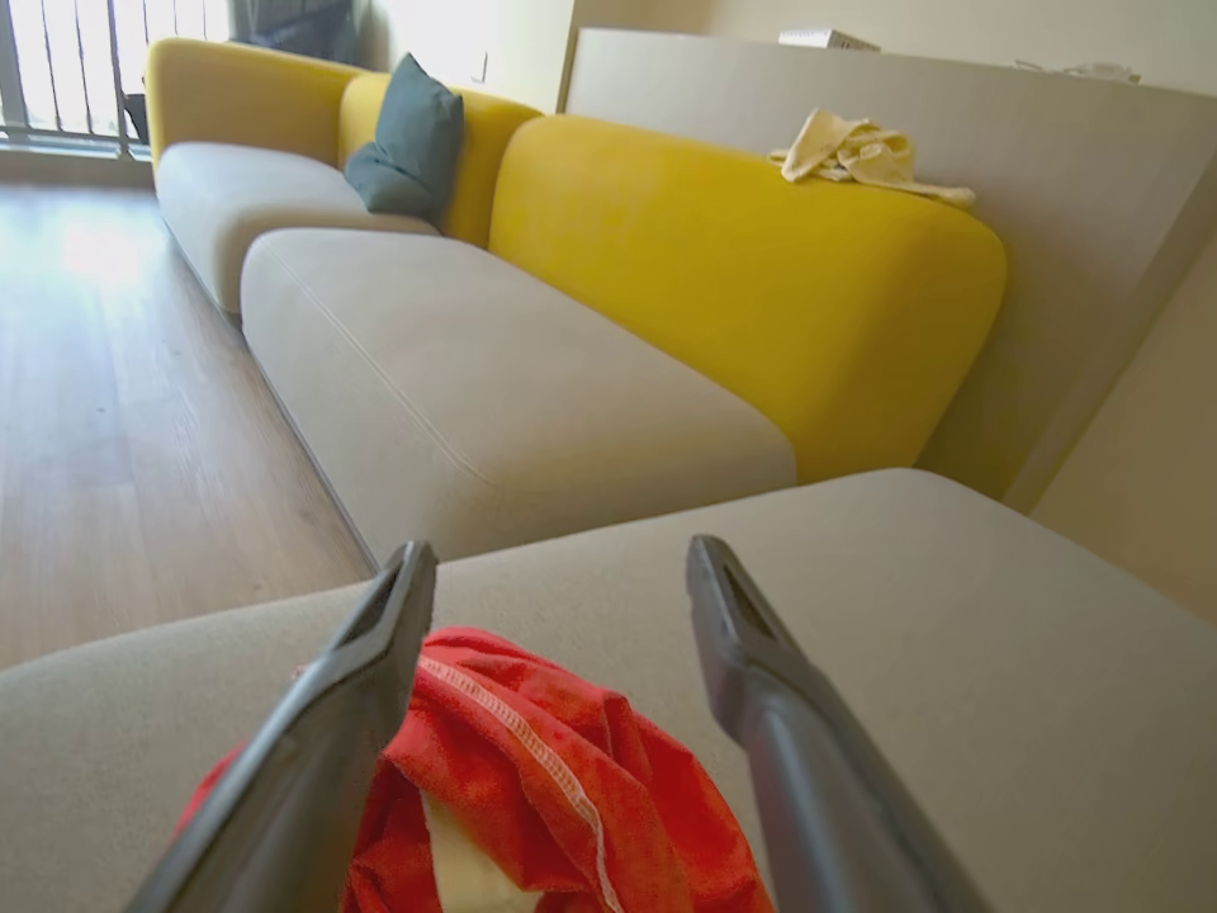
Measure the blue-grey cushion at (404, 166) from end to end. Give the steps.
Actual span ≈ 32.2 cm
Edges: (381, 213), (446, 88)
Span in the image = √((446 − 381)² + (213 − 88)²) = 141 px
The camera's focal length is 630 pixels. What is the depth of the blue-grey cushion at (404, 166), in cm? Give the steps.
Depth = focal length × actual span ÷ span in the image = 630 × 32.2 ÷ 141 = 143.9 cm
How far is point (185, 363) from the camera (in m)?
1.405
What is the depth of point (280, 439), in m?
1.215
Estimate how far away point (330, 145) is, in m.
2.159
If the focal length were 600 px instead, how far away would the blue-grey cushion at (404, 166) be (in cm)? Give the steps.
Depth = focal length × actual span ÷ span in the image = 600 × 32.2 ÷ 141 = 137.0 cm
